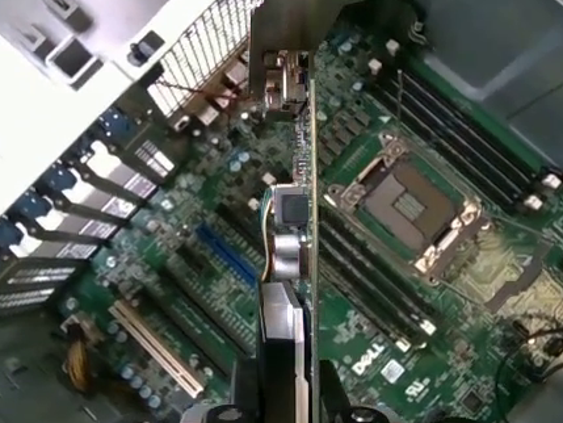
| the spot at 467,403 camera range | 14.6 inches |
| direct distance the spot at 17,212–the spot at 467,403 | 12.5 inches |
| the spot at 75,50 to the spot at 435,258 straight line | 12.1 inches |
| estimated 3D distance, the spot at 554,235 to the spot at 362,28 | 8.2 inches |
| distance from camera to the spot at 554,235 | 15.1 inches |
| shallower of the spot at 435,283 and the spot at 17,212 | The spot at 17,212 |
